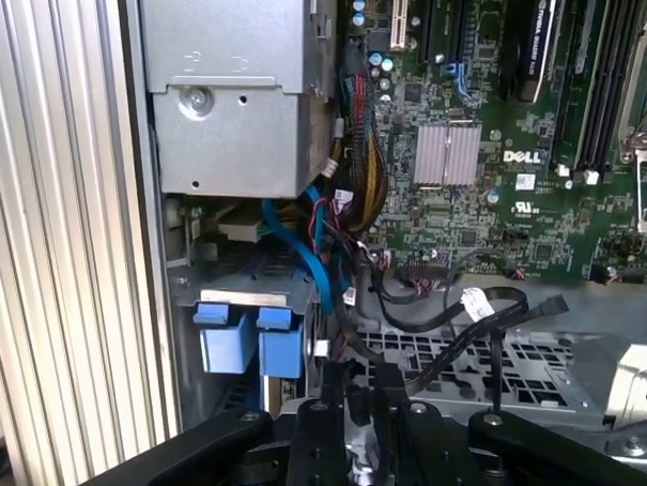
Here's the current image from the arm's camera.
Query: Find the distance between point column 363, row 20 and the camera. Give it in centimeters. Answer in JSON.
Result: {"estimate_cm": 28.1}
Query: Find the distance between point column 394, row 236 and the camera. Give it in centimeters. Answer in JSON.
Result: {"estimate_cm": 33.2}
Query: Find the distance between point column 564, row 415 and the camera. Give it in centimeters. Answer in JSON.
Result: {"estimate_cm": 27.1}
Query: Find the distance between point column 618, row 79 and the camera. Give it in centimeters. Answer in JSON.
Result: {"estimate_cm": 27.4}
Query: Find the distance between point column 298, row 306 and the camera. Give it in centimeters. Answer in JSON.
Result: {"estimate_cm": 21.4}
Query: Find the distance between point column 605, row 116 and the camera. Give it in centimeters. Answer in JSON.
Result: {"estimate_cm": 28.1}
